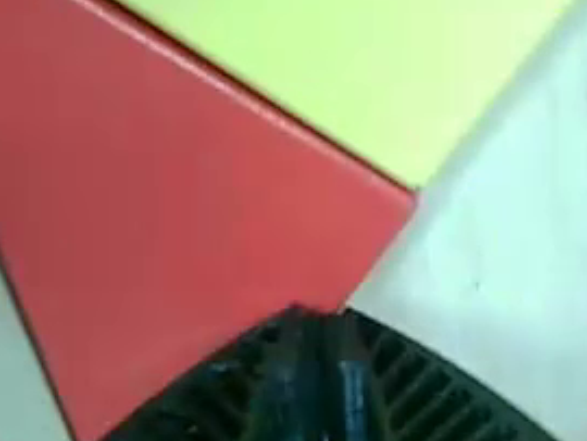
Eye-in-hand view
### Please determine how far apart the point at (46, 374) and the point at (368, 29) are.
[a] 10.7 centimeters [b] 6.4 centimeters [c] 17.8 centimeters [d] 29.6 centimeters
b

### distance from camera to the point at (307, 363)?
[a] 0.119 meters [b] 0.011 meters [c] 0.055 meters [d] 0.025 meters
a

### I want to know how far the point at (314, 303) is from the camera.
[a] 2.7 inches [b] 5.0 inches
b

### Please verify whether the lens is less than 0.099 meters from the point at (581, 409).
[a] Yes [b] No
b

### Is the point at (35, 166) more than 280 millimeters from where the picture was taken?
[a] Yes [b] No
b

